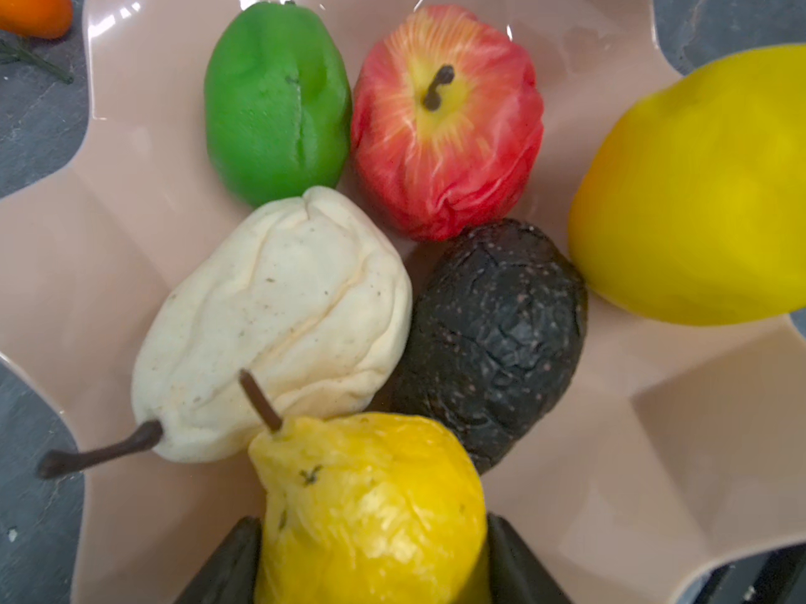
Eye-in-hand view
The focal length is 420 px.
Q1. If a robot asked for the item further left, in the camera's view, chose wrongly, which did it take, the smooth yellow lemon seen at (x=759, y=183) or the red apple?
A1. the smooth yellow lemon

Q2. Horizontally speaking, is the smooth yellow lemon between the red apple and the right edge of the image?
A2. yes

